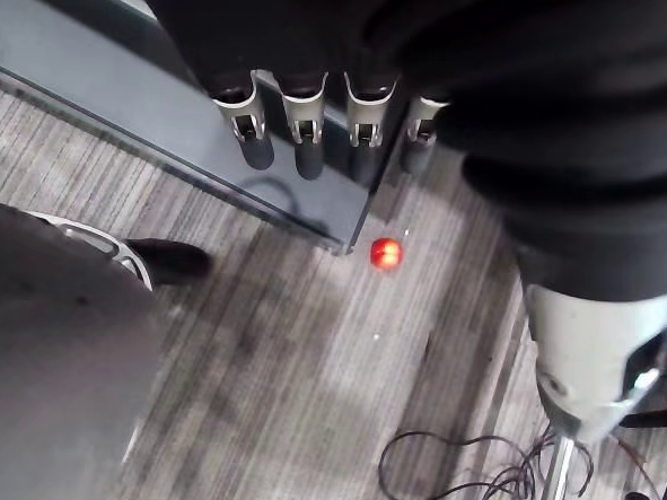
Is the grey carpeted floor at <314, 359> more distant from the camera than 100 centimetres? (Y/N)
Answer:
N.
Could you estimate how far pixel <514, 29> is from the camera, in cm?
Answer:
Maybe 4.9 centimetres.
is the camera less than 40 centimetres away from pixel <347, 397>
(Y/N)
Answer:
N.
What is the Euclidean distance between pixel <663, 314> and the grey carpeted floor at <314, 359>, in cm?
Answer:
I'd say 58.5 centimetres.
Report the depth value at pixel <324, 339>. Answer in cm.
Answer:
That's 62.7 centimetres.
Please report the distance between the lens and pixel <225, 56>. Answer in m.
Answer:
Its depth is about 0.084 metres.
